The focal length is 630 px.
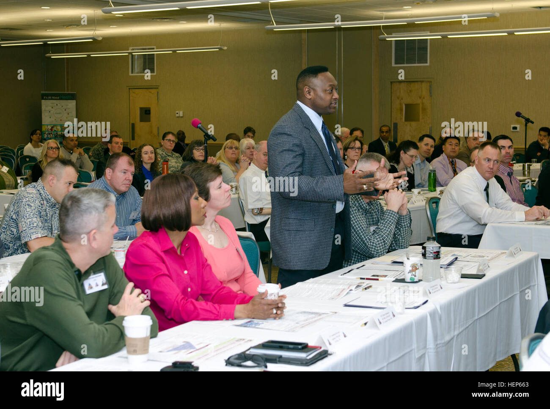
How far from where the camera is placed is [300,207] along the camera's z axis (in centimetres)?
309

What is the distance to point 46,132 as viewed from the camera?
54.7 ft

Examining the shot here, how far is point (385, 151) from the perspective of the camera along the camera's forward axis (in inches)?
478

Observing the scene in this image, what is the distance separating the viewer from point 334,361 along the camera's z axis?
5.75 feet

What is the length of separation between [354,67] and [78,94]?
823 centimetres

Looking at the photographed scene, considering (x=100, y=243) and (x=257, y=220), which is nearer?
(x=100, y=243)

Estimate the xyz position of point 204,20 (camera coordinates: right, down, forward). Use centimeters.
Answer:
(-145, -381, 1305)

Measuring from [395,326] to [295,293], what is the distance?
24.4 inches

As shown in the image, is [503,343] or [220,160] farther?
[220,160]

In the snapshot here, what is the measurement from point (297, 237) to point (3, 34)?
1370 centimetres

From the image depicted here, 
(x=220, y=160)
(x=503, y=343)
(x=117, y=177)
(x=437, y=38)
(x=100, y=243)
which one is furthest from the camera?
(x=437, y=38)

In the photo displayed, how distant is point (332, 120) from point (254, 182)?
26.9 feet

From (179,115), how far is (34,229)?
42.0ft

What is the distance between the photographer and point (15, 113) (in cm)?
1731

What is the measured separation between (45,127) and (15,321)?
15.9 m

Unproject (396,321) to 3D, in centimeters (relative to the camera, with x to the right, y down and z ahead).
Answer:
(42, 40, 218)

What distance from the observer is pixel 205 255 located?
2779 millimetres

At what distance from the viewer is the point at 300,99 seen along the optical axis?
3176 mm

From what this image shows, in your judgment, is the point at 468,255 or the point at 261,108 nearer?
the point at 468,255

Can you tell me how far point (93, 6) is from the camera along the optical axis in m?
10.7

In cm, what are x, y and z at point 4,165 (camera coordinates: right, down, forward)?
(-354, -52, 826)

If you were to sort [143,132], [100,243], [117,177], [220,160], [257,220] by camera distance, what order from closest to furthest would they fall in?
[100,243]
[117,177]
[257,220]
[220,160]
[143,132]

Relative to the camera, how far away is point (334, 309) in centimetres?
237
